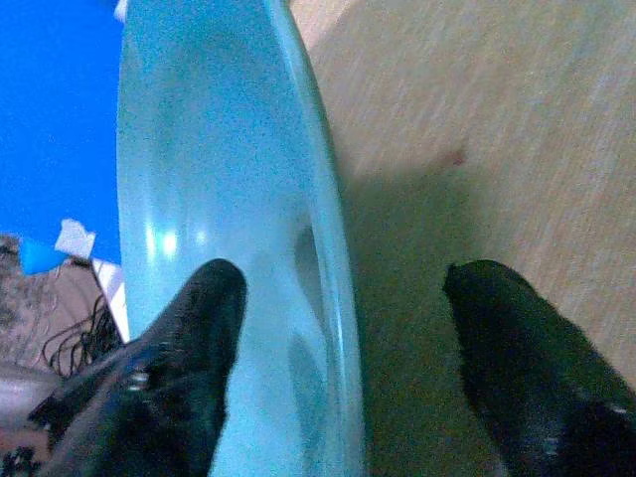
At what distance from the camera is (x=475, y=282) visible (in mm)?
84

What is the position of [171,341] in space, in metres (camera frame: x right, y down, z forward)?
(-0.024, 0.018, 0.066)

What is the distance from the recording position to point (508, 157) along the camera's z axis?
0.109m

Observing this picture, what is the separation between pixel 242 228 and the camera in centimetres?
15.3

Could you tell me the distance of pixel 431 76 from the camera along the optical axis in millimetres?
137

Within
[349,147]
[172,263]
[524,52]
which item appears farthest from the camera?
[172,263]

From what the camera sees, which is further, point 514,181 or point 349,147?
point 349,147

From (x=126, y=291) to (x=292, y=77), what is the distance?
19.3 cm

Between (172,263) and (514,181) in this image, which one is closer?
(514,181)

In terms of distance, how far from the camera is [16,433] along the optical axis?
0.210 metres

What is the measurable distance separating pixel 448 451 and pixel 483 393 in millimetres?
20

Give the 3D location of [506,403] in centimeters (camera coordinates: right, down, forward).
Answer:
(3.5, 3.2, 7.5)

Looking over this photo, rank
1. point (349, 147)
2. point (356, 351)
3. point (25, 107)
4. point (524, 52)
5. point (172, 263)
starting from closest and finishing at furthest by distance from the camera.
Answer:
point (356, 351) < point (524, 52) < point (349, 147) < point (172, 263) < point (25, 107)

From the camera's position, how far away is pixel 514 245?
0.333 feet

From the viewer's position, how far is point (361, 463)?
2.50 inches

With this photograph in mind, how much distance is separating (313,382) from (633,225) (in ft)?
0.307

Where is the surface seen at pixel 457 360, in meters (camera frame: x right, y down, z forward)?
(0.034, 0.031, 0.099)

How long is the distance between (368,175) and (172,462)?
0.103m

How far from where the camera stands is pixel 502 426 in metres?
0.076

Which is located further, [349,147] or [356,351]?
[349,147]

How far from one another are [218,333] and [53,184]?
33.8 cm

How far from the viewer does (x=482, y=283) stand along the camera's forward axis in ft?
0.270

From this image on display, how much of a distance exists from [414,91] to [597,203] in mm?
70
